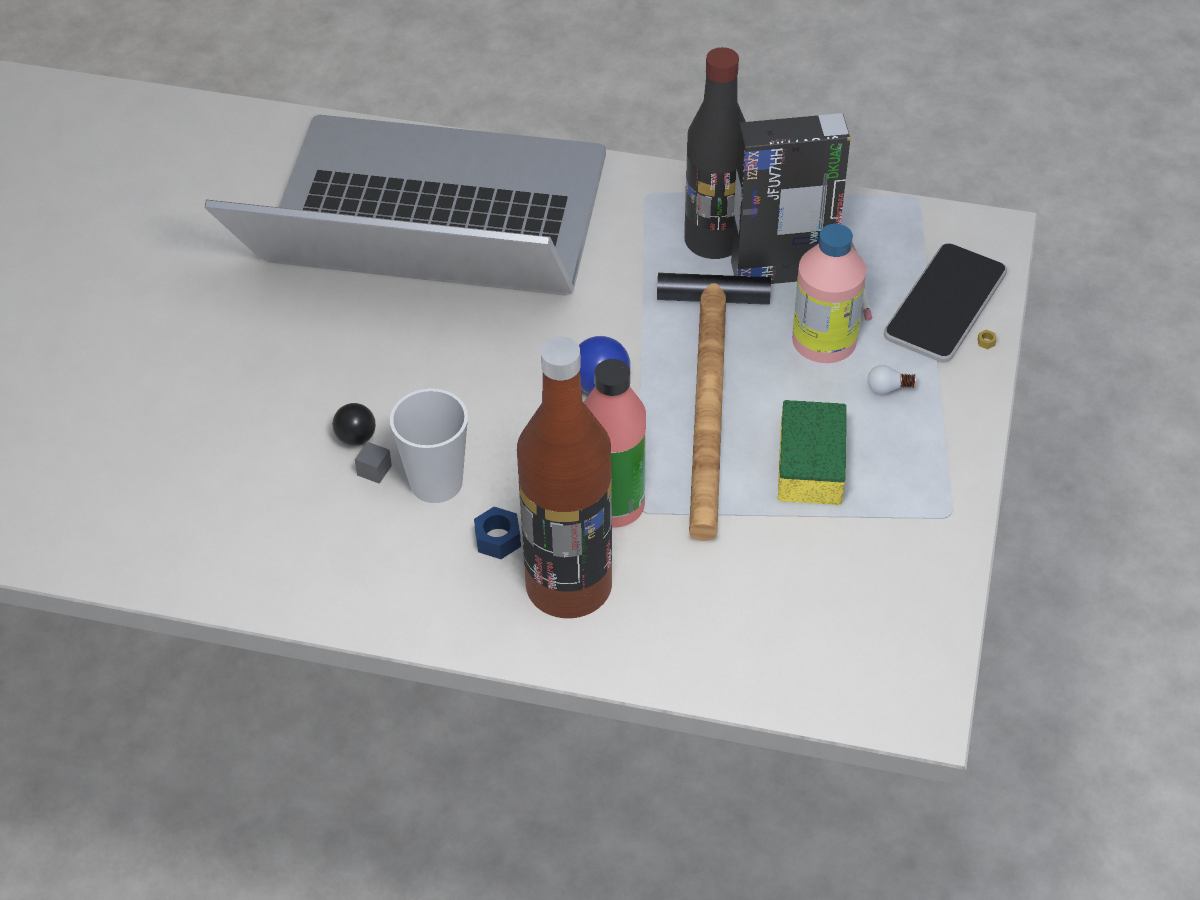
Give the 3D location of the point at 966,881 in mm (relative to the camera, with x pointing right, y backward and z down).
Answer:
(413, -2266, 486)

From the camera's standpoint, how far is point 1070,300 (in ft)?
9.31

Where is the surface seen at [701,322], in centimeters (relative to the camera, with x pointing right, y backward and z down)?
(9.7, -192.7, -12.2)

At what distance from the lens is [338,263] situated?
198.0 cm

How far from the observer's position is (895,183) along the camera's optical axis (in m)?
2.99

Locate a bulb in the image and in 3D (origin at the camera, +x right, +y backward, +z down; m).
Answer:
[888, 379], at (0.269, -1.874, -0.066)

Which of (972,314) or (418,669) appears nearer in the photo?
(418,669)

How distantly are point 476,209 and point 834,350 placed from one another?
1.318 feet

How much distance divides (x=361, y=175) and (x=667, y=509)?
0.53 meters

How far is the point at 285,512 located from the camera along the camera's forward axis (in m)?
1.81

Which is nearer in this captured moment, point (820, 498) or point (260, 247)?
point (820, 498)

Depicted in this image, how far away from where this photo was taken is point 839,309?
1862 mm

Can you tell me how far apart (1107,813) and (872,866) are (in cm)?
28.4

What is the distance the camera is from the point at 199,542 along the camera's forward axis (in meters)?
1.79

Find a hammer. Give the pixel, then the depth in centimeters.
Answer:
(709,378), 187.4 centimeters

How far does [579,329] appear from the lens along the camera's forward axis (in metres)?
1.95

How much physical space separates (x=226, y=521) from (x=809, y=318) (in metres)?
0.57

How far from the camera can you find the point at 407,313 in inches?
77.46

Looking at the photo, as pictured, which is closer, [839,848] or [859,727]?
[859,727]
